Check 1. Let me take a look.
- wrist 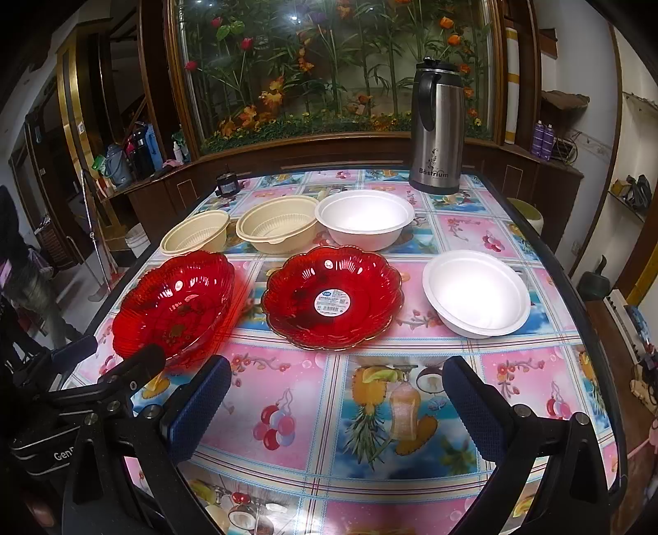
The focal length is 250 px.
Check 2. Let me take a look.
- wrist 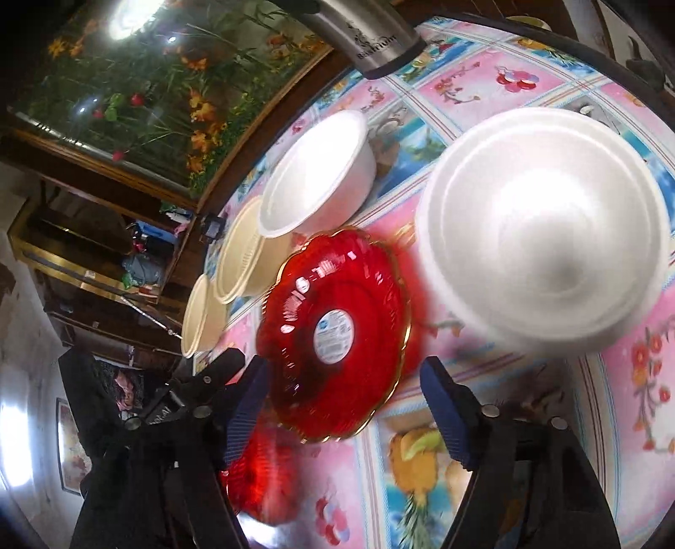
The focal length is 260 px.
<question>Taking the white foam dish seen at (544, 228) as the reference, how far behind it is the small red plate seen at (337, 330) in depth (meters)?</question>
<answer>0.092 m behind.</answer>
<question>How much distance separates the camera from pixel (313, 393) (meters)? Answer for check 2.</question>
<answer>Pixel (313, 393) sits about 0.197 m away.</answer>
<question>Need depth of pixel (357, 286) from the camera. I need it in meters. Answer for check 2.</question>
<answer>Its depth is about 0.196 m.</answer>
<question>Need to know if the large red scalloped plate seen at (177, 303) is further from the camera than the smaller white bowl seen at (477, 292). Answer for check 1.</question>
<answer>Yes.</answer>
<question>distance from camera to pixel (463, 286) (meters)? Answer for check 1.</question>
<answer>About 0.296 m from the camera.</answer>
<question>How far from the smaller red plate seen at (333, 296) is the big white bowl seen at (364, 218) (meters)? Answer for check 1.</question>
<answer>0.176 m or so.</answer>
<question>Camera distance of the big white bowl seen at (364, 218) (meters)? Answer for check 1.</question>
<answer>I'd estimate 0.423 m.</answer>
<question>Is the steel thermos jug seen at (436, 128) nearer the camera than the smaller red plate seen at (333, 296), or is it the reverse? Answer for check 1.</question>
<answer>Looks like the smaller red plate.</answer>
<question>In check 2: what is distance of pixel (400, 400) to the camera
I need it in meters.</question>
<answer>Maybe 0.152 m.</answer>
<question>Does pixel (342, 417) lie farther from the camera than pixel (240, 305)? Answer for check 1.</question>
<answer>No.</answer>
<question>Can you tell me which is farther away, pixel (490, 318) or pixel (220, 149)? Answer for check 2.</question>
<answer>My answer is pixel (220, 149).</answer>
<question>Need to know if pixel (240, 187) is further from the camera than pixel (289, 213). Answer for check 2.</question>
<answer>Yes.</answer>
